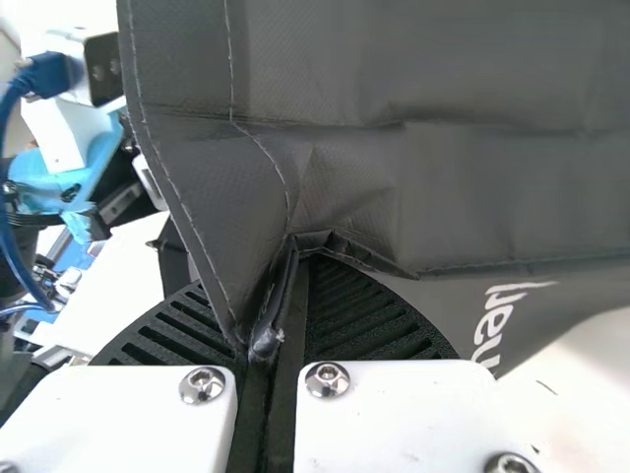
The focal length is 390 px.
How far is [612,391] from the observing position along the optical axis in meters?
0.34

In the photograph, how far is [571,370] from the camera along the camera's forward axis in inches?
14.54

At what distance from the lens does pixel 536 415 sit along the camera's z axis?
0.37 m

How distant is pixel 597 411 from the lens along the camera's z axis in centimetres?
33.9

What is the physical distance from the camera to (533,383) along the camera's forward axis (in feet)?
1.27

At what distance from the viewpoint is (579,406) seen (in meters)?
0.35

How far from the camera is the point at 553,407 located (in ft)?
1.20

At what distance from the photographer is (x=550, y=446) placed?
0.35 metres
